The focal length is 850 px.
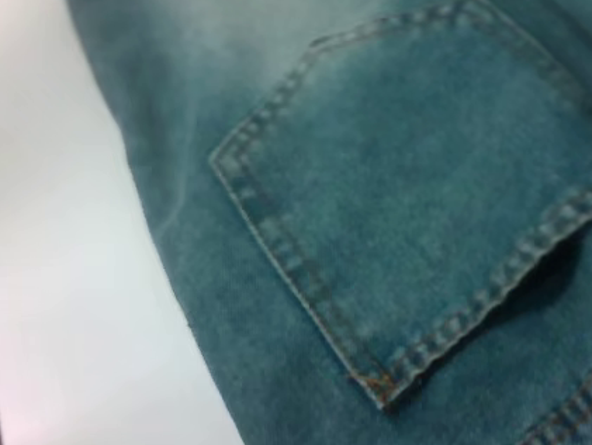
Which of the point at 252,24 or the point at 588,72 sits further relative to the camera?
the point at 252,24

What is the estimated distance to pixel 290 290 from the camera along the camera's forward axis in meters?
0.29

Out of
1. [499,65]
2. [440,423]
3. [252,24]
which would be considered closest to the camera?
[440,423]

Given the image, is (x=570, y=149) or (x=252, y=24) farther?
(x=252, y=24)

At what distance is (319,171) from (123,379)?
0.330 ft

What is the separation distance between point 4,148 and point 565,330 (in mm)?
249

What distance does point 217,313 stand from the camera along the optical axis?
300 mm

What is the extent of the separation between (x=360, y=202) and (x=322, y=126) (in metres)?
0.04

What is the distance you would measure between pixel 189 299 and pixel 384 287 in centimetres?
7.3

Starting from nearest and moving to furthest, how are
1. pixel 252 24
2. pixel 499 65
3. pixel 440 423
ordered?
pixel 440 423 → pixel 499 65 → pixel 252 24

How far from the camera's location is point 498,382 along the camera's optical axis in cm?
25.6

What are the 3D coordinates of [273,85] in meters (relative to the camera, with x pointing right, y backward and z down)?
(-0.009, -0.337, -0.054)

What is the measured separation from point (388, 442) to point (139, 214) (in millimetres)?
137

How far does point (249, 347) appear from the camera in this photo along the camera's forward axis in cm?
28.8

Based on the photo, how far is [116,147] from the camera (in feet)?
1.18

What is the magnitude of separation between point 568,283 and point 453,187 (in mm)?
51

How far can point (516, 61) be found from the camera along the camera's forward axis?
0.30 m

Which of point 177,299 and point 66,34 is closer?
point 177,299

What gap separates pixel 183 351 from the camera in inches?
11.88

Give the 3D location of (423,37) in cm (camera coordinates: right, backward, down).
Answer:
(4.9, -32.2, -7.0)

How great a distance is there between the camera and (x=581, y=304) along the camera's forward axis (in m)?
0.26

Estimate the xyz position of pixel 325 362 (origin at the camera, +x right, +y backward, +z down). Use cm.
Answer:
(1.0, -27.6, 4.5)

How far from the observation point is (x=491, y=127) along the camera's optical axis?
0.953 ft
